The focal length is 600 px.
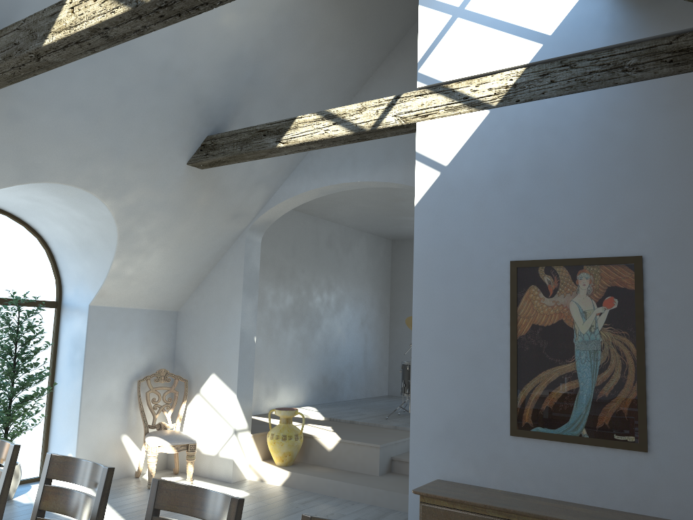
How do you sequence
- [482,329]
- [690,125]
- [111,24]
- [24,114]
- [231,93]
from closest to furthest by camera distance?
[111,24] → [690,125] → [482,329] → [24,114] → [231,93]

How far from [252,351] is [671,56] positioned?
4.92 m

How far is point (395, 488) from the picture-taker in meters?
5.75

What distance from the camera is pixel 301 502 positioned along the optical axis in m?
5.72

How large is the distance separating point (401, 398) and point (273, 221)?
5240mm

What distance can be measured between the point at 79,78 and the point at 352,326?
6.81m

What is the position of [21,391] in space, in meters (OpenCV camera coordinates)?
(-3.07, 1.24, 5.66)

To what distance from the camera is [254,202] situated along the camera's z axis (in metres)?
6.45

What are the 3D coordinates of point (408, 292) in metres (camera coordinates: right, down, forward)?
(1.16, 0.62, 11.28)

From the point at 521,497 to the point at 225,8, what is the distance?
3947 millimetres

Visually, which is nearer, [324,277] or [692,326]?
[692,326]

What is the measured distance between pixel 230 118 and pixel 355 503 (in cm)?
379

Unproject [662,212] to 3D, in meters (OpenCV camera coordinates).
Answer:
(1.73, -0.26, 3.27)

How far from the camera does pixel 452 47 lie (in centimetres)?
411

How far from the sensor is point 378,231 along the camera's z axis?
10.6m

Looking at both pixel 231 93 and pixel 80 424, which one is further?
pixel 80 424

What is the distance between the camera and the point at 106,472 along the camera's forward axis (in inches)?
99.8

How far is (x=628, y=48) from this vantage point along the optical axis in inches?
138

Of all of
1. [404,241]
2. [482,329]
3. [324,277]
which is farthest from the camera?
[404,241]

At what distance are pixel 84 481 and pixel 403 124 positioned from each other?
2977mm

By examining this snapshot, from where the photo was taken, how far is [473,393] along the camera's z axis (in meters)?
3.73

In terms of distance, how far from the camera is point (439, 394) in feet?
12.6

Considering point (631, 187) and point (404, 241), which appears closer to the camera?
point (631, 187)
